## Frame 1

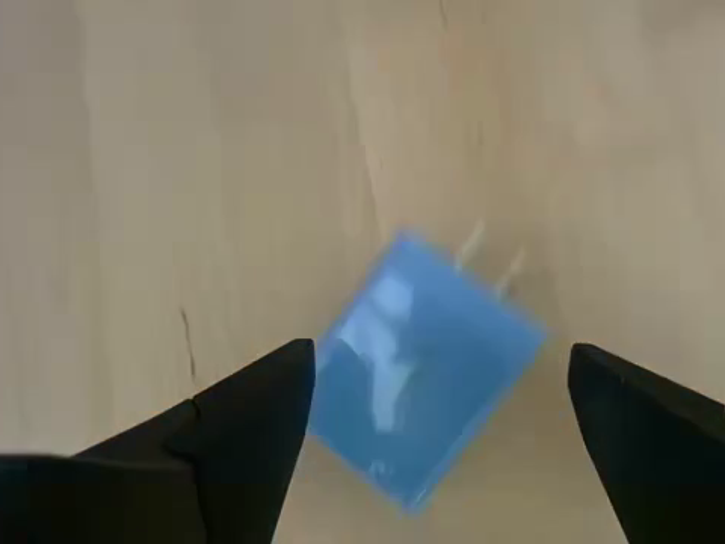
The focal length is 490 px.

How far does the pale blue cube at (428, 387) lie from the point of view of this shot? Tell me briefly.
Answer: 120 millimetres from the camera.
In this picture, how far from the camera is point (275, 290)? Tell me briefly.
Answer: 161 millimetres.
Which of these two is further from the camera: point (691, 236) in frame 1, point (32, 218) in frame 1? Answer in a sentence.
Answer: Point (32, 218) in frame 1 is the more distant one.
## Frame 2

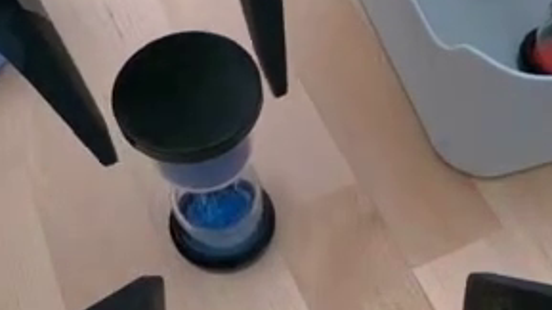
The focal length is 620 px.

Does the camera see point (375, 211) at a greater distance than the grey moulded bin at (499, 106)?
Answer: Yes.
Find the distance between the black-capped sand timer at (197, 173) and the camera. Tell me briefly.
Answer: Roughly 191 millimetres from the viewpoint.
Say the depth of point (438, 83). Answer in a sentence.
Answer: Point (438, 83) sits about 265 millimetres away.
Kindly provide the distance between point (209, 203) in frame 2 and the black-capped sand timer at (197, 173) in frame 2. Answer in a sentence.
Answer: I'd say 39 millimetres.
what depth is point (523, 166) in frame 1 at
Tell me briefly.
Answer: Roughly 154 millimetres from the viewpoint.
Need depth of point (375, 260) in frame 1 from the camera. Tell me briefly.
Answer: 157 millimetres from the camera.
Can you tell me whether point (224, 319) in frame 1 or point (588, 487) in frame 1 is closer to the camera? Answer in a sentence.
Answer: Point (588, 487) in frame 1 is the nearer one.
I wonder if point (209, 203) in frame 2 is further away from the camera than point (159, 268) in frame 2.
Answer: No.
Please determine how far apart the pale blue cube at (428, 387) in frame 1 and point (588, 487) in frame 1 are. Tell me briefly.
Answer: Close to 62 millimetres.
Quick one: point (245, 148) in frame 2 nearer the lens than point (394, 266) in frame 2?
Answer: Yes.
